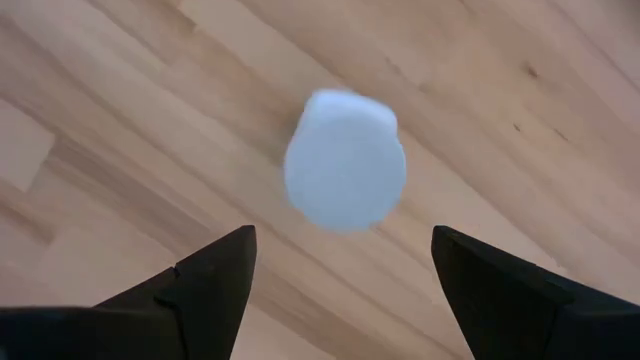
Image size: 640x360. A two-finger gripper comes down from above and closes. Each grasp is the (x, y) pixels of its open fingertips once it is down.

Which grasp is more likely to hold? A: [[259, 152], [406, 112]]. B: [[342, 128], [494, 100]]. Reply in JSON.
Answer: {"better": "A", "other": "finger_hits_object"}

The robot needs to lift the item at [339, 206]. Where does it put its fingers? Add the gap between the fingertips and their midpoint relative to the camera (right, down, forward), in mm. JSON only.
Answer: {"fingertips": [[266, 182], [412, 118]], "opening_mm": 66, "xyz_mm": [8, -13, 134]}

